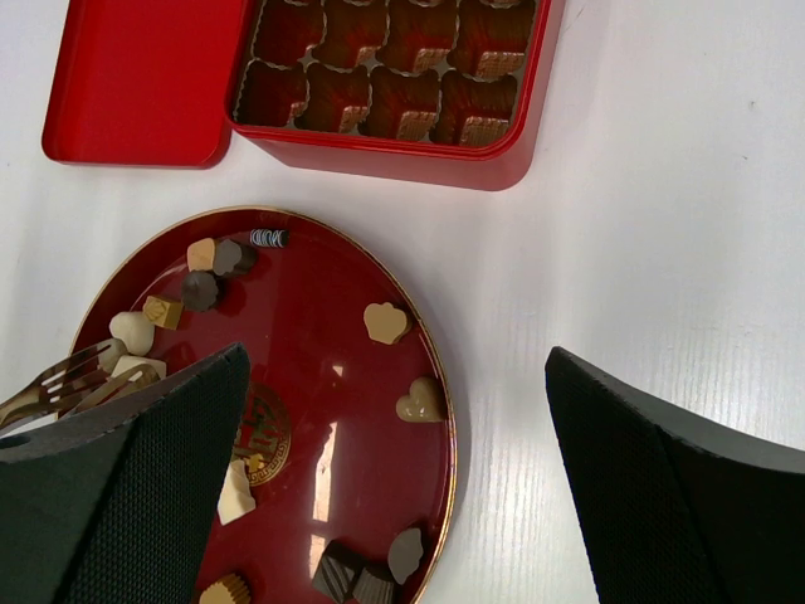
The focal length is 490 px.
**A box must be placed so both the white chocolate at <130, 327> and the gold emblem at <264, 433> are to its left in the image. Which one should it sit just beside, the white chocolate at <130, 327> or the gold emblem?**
the gold emblem

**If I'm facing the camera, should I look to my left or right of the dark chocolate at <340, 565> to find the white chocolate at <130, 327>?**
right

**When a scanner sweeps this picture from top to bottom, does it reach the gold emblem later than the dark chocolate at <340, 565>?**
no

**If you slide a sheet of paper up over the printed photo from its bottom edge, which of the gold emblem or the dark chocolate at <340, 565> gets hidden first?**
the dark chocolate

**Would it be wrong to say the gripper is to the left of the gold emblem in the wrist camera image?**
yes

